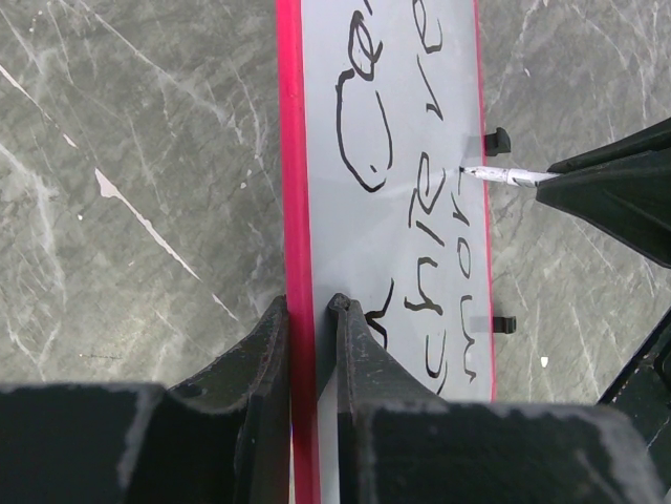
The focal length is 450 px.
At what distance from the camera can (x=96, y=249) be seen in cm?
30.5

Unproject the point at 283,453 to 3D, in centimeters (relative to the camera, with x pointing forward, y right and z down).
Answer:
(10.4, -1.2, 4.6)

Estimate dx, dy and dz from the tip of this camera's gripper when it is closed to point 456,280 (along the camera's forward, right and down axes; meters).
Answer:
(0.125, 0.078, -0.001)

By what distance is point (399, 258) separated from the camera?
19.5 cm

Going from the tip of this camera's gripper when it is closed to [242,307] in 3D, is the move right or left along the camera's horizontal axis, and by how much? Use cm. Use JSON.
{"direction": "left", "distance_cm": 6.3}

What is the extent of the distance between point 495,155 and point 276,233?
20.6cm

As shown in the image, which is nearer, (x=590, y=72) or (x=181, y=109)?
(x=181, y=109)

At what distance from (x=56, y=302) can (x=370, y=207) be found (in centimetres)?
23.9

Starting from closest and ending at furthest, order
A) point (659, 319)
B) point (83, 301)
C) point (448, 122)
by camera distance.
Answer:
point (448, 122) < point (83, 301) < point (659, 319)

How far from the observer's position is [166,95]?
1.053 ft

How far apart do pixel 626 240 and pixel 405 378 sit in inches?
8.43

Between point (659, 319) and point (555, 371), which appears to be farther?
point (659, 319)

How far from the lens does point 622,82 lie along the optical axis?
44.5cm

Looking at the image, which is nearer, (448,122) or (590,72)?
(448,122)

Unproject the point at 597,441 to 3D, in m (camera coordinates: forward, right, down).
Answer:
(0.032, 0.019, 0.014)

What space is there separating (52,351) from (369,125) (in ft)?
0.850

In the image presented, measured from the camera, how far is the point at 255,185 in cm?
33.7

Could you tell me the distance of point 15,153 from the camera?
0.961ft

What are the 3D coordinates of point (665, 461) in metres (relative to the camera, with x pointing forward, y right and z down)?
(0.438, 0.326, 0.207)

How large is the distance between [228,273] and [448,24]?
220mm

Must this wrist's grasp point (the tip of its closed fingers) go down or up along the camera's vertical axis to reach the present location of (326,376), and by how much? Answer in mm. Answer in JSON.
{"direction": "down", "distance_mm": 18}

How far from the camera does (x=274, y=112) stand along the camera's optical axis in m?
0.343

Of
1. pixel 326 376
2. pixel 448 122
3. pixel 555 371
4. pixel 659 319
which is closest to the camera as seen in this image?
pixel 326 376

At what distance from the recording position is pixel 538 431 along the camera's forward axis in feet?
0.107

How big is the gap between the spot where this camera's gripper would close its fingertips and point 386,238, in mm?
47

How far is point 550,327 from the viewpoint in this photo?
41.0cm

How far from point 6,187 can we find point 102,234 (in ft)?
0.209
